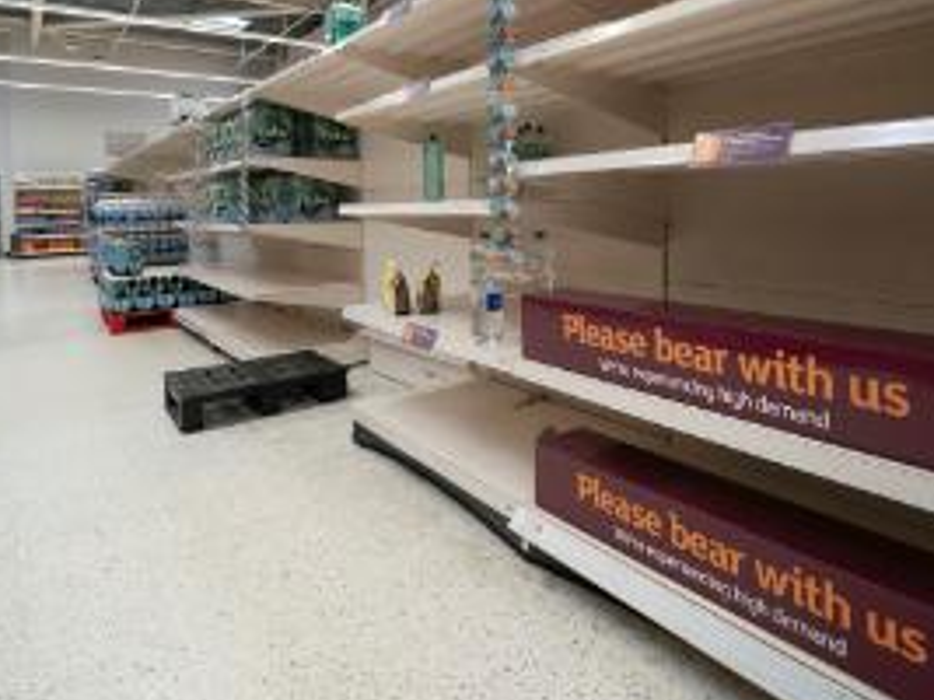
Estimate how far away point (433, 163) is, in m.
2.844
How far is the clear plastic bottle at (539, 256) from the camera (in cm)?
243.6
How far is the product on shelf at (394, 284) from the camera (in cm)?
263.7
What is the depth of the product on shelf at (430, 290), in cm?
267.0
